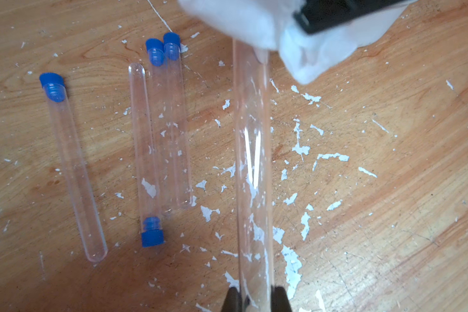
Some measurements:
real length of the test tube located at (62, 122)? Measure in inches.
6 inches
